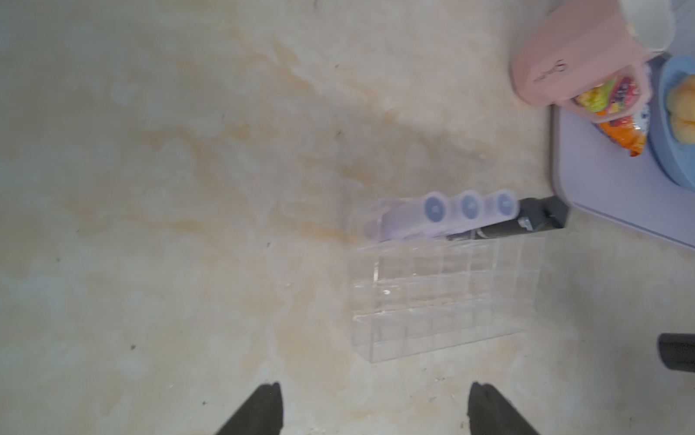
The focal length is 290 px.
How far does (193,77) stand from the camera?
21.4 centimetres

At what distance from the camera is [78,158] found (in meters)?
0.19

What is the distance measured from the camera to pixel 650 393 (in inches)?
12.78

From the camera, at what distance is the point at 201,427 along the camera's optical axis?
0.18m

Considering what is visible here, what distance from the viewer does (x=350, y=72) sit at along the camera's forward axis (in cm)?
25.5

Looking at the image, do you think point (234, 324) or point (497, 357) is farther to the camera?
point (497, 357)

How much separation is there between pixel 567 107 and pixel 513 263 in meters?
0.17

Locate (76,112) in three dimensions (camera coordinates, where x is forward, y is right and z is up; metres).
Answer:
(0.190, -0.162, 0.059)

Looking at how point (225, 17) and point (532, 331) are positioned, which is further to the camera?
point (532, 331)

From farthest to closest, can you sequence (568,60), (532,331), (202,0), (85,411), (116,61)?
1. (532,331)
2. (568,60)
3. (202,0)
4. (116,61)
5. (85,411)

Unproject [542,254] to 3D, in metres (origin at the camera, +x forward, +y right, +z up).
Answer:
(0.297, 0.209, -0.038)

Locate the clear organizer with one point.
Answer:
[437, 302]

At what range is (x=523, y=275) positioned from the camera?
0.28 meters

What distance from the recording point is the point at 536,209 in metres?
0.17

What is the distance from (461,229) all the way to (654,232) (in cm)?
40.6

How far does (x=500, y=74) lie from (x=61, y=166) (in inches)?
14.89

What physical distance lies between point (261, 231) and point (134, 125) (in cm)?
10.0

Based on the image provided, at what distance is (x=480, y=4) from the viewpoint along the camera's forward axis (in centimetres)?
32.0
